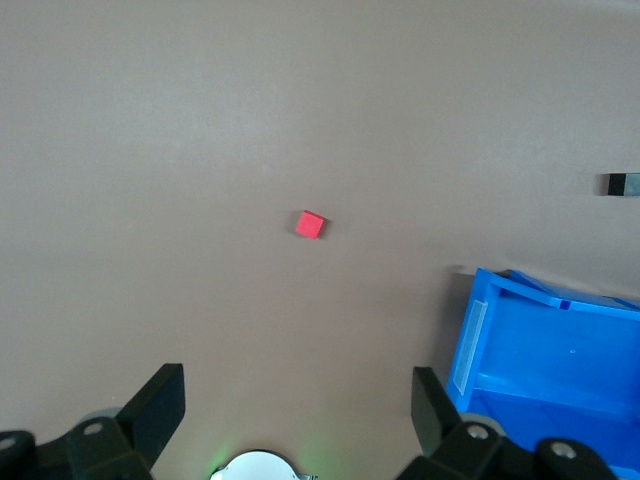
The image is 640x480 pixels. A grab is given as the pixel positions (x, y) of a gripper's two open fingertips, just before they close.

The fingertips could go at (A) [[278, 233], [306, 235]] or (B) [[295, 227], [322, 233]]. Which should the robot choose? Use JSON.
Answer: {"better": "B", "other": "finger_hits_object"}

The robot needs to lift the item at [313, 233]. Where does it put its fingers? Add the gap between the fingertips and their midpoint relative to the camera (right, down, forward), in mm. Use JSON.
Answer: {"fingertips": [[295, 217], [326, 230]], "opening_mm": 55, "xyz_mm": [-20, -34, 644]}

